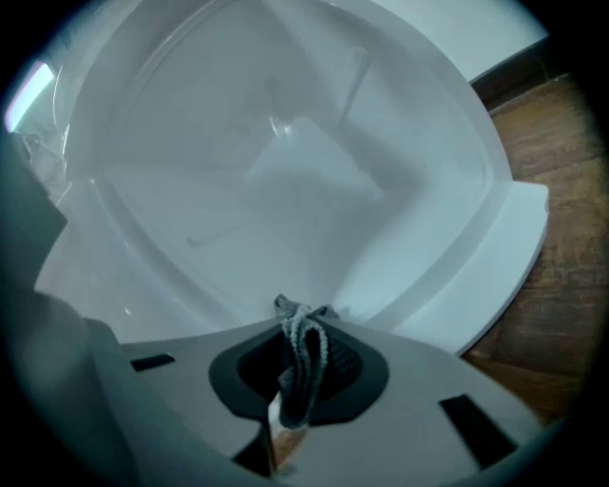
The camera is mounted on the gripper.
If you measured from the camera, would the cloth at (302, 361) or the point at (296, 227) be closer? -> cloth at (302, 361)
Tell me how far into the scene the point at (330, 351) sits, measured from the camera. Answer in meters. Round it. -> 0.08
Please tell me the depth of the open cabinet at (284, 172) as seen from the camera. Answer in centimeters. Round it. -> 21
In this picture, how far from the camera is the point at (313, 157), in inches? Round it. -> 8
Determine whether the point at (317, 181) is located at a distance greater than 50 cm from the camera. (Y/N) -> N
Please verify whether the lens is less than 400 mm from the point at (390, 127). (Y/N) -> Y
